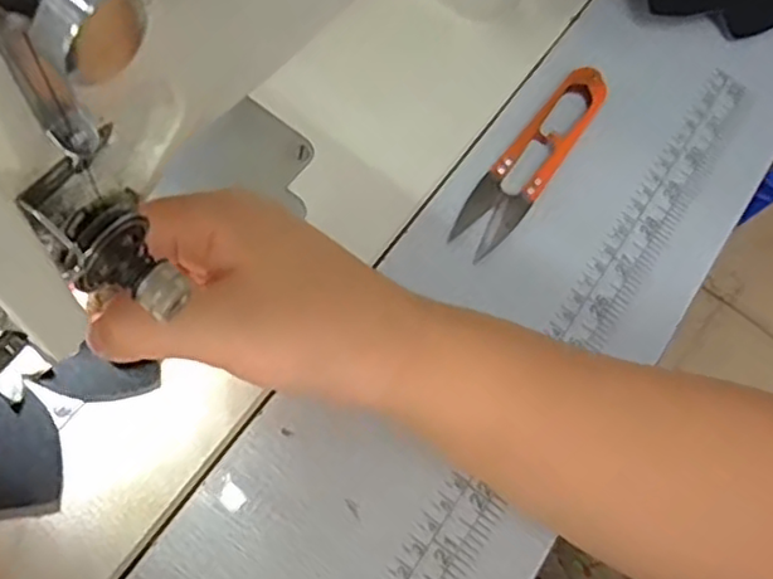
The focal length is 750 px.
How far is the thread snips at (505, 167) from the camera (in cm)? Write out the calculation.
Endpoints: (587, 66), (451, 241)
True size ≈ 10.5 cm
Apparent size = √((587 - 451)² + (241 - 66)²) = 222 px
Distance from the camera = focal length · true size / apparent size = 750 · 10.5 / 222 = 35.5 cm
